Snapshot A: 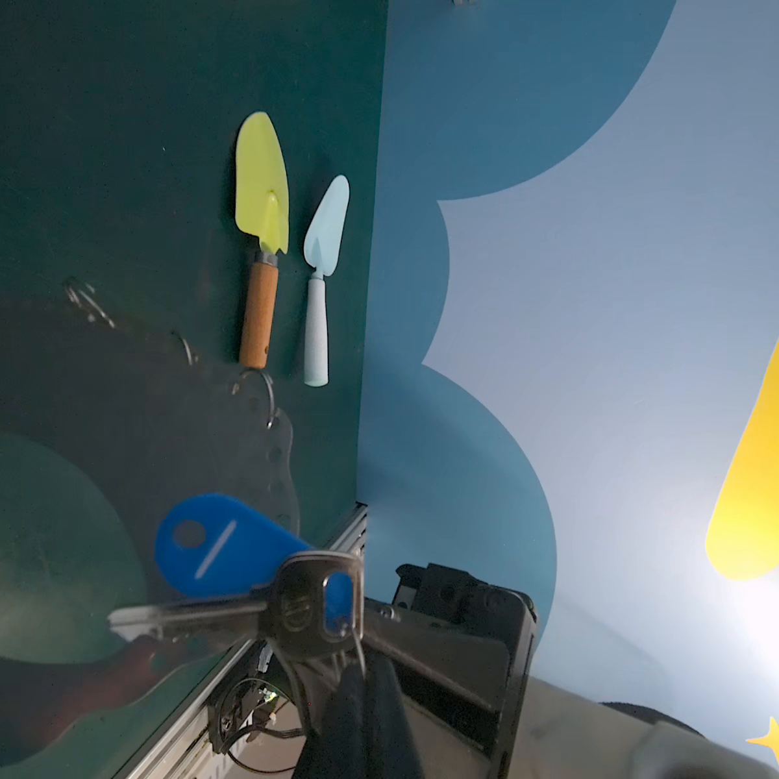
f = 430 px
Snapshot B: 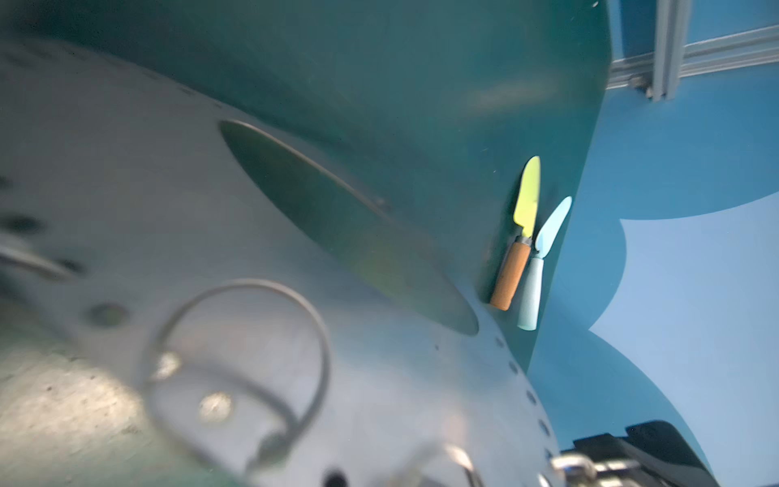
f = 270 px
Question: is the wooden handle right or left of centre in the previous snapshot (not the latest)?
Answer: Left

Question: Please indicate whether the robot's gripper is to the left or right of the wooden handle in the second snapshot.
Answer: Left

